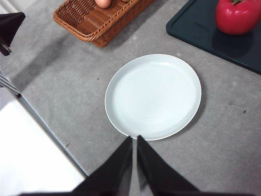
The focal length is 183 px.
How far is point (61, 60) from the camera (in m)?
0.491
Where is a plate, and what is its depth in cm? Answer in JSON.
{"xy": [153, 96], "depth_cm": 36.0}
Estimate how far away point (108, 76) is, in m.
0.421
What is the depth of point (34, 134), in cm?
40.2
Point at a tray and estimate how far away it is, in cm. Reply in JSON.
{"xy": [195, 28], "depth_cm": 40.8}
